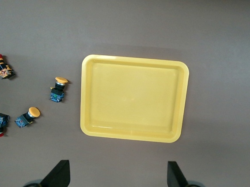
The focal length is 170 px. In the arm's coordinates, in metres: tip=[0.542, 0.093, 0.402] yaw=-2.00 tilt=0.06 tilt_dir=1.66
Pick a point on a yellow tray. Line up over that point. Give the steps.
Yellow tray: at (134, 136)
Where the gripper would land: (133, 104)
Gap right in the image ≈ 0.006 m
Gap up in the image ≈ -0.104 m
Image right, in the arm's axes = (cos(yaw), sin(yaw)) = (cos(-2.00), sin(-2.00)) = (-0.416, -0.909)
Image up, in the arm's axes = (-sin(yaw), cos(yaw)) = (0.909, -0.416)
Move = gap right × image right + gap up × image up = 0.006 × (-0.416, -0.909) + (-0.104) × (0.909, -0.416) = (-0.097, 0.038) m
Goal = tip + move = (0.542, 0.093) + (-0.097, 0.038) = (0.445, 0.131) m
Length of the move = √((-0.097)² + 0.038²) = 0.104 m
Lined up before the move (within 0.02 m)? 0.104 ≥ 0.02, so no
